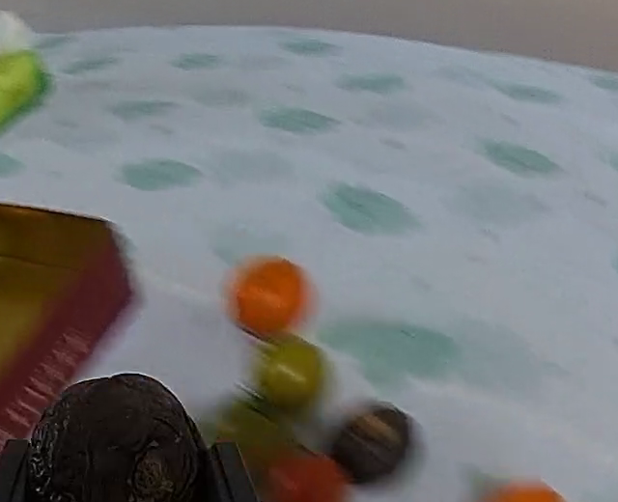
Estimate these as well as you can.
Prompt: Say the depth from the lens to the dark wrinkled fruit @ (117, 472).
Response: 3.8 inches.

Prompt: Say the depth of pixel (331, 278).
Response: 13.4 inches.

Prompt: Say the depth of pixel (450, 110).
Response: 19.7 inches.

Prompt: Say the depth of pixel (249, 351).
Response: 11.7 inches.

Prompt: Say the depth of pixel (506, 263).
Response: 13.6 inches.

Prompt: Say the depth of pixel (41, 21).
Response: 42.4 inches.

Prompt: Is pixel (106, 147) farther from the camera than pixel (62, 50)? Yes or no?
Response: No.

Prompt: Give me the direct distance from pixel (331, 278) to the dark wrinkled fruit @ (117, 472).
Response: 9.8 inches.

